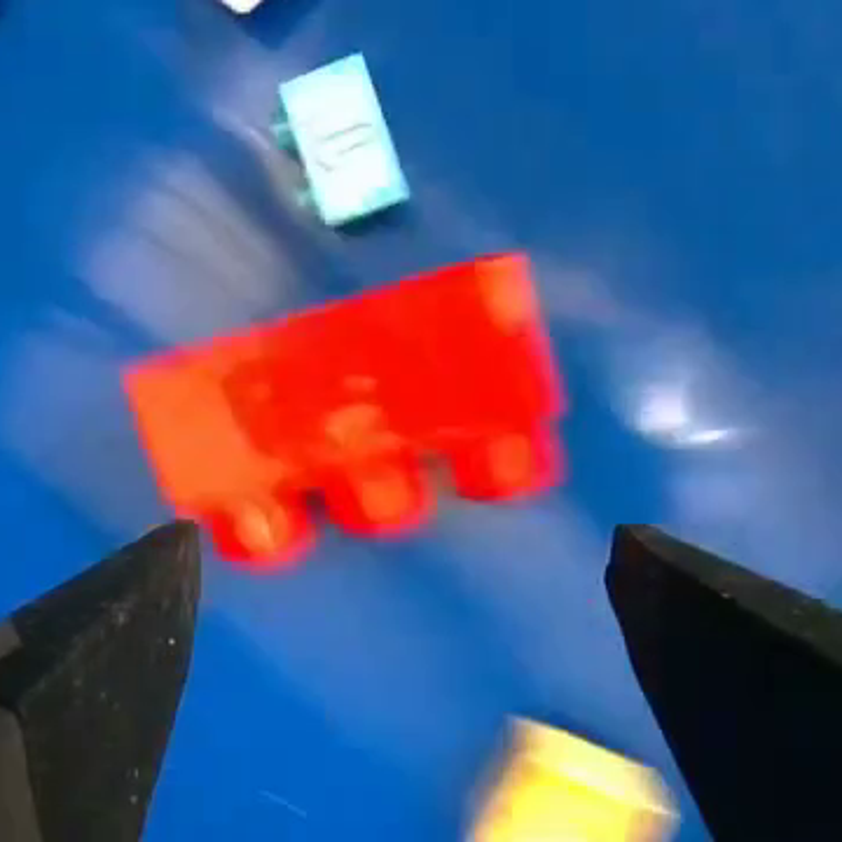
Question: sideways + vertical offset from gripper axis to the teal block at x=342, y=141
1) left by 0.010 meters; up by 0.055 meters
2) left by 0.010 meters; down by 0.055 meters
Answer: 1

Question: How far off is the yellow block at x=571, y=784 from the hand's fingertips?
1) 0.140 meters
2) 0.505 meters
3) 0.266 meters
Answer: 1

Question: Ignoring left-right and up-down, how far ahead of the fingers along the gripper's pointing direction is the teal block at x=342, y=141?
1) 0.313 meters
2) 0.151 meters
3) 0.105 meters
4) 0.217 meters
Answer: 3

Question: Is the red block at x=349, y=408 less than 0.04 meters from the gripper's fingertips?
1) No
2) Yes
Answer: 1

